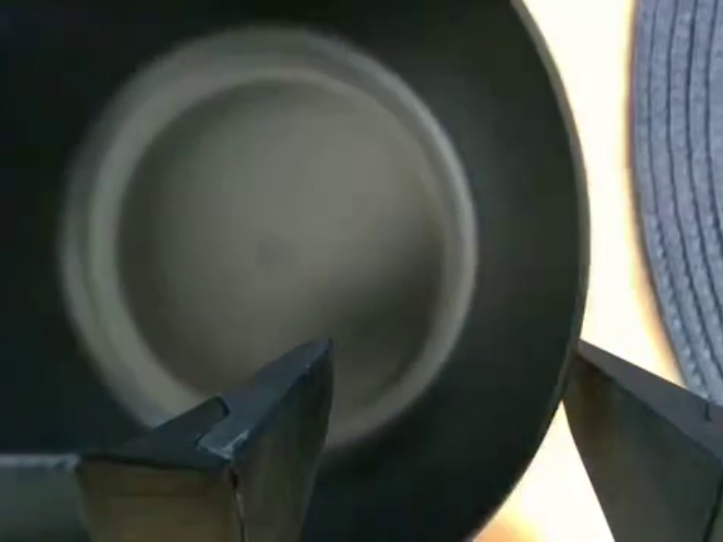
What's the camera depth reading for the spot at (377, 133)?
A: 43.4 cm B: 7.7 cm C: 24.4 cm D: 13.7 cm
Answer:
D
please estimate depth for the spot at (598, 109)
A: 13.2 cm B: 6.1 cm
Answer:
A
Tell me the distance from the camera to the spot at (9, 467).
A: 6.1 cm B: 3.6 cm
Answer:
B
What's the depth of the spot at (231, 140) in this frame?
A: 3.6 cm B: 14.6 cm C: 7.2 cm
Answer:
B
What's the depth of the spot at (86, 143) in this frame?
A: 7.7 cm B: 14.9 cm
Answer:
B
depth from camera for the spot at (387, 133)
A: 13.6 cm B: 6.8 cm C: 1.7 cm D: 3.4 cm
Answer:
A
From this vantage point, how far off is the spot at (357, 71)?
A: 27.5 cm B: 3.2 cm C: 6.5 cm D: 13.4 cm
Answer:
D
